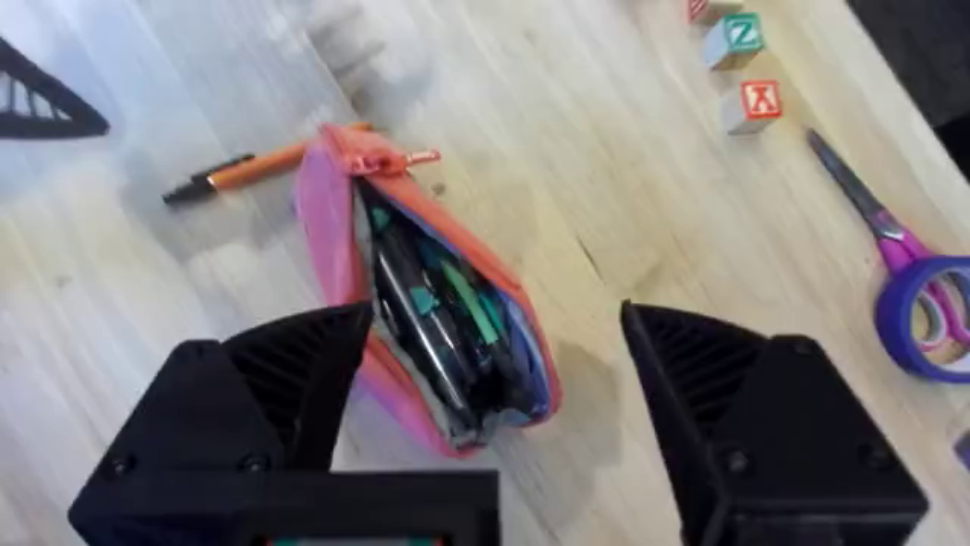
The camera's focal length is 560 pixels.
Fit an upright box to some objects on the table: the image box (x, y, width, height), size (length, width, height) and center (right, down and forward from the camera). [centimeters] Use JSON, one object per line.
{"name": "pink pencil case", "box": [296, 124, 266, 333], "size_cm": [20.3, 10.2, 9.7], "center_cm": [-3.9, 1.2, 34.5]}
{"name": "wooden letter block", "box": [721, 80, 61, 55], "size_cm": [3.3, 3.3, 3.1], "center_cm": [20.3, -12.6, 42.3]}
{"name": "wooden letter block", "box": [703, 12, 61, 58], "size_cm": [3.4, 3.1, 3.0], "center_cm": [19.2, -17.8, 42.9]}

